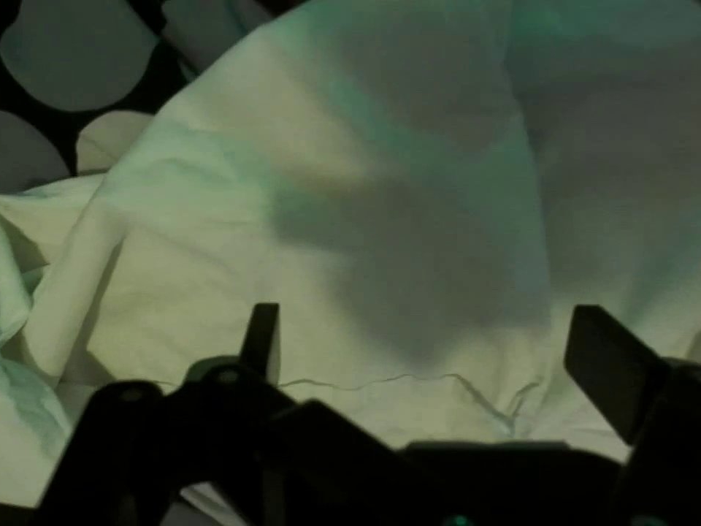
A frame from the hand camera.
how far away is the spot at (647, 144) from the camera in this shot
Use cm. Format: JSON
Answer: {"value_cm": 22.0}
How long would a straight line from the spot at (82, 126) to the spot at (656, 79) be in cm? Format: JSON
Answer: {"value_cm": 27.0}
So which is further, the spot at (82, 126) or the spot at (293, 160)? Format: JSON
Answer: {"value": "spot at (82, 126)"}
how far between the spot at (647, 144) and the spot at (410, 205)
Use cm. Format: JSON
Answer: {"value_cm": 9.7}
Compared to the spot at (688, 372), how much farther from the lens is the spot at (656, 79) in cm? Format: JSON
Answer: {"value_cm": 9.0}
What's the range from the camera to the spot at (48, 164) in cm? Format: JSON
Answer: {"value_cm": 29.7}
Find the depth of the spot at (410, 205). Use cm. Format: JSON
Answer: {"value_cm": 21.6}
